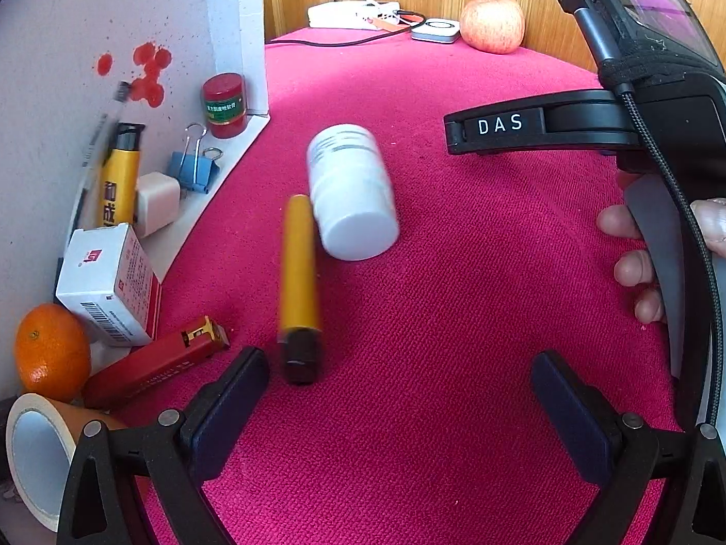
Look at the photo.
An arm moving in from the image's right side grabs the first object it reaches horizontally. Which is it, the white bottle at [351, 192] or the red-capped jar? The white bottle.
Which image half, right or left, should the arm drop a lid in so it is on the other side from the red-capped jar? Right.
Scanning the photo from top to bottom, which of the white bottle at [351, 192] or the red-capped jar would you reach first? The red-capped jar.
